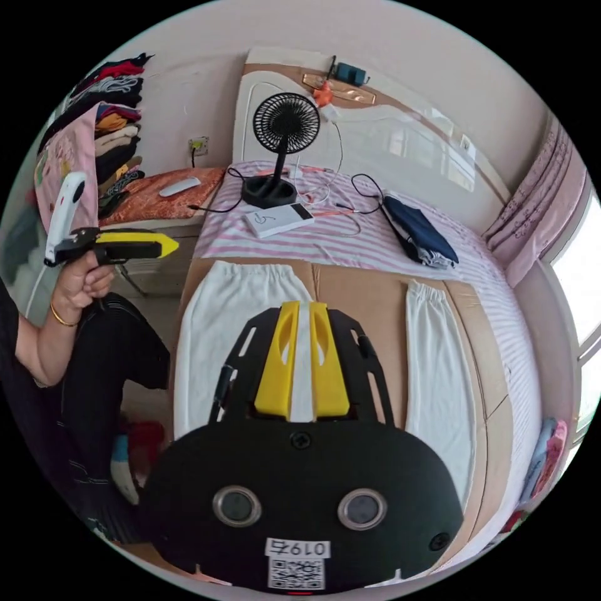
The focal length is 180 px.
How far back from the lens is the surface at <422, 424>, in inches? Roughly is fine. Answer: Looks like 14 inches.
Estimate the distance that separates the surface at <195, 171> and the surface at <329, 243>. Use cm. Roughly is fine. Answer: ~103 centimetres
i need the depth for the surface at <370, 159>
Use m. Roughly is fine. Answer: The camera is 0.85 metres from the surface at <370, 159>.
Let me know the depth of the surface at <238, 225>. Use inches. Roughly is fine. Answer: Approximately 23 inches.
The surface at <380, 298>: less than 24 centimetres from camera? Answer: No.
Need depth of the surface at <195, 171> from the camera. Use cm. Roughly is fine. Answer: Roughly 83 centimetres.
